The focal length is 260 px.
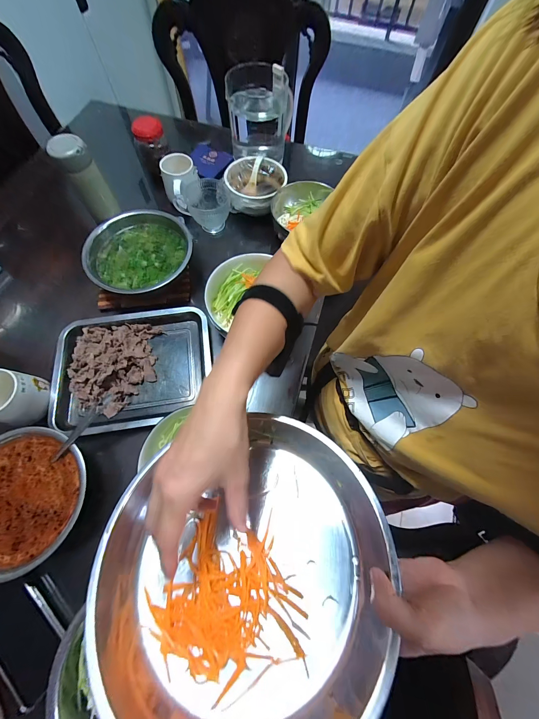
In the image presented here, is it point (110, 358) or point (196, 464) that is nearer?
point (196, 464)

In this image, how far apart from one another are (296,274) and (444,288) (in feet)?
0.452

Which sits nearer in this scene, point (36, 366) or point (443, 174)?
point (443, 174)

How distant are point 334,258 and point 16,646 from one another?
2.231 feet

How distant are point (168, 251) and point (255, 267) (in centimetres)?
21.0

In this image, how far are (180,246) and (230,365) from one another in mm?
476

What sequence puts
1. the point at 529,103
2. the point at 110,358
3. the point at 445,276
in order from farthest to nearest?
the point at 110,358 → the point at 445,276 → the point at 529,103

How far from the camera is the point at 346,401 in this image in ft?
1.314

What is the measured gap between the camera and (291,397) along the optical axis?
561 millimetres

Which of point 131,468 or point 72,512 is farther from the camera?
point 131,468

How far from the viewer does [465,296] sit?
198mm

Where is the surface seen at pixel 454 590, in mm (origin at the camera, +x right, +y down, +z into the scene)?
(161, 201, 230)

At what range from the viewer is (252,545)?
0.289m

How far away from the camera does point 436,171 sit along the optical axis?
18.3cm

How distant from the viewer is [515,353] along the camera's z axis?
0.179 metres

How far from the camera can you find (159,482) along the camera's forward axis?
218 mm

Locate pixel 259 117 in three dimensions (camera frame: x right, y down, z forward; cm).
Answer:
(-2.5, -61.2, 67.1)

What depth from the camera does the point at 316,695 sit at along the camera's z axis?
22.2 cm

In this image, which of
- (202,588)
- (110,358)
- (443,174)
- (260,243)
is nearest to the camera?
(443,174)

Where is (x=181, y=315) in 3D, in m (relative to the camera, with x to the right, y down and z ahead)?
(-0.188, -0.095, 0.570)

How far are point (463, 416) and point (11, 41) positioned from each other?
148.8 cm

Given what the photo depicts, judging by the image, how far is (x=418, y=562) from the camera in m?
0.257

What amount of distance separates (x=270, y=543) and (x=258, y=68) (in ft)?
3.256
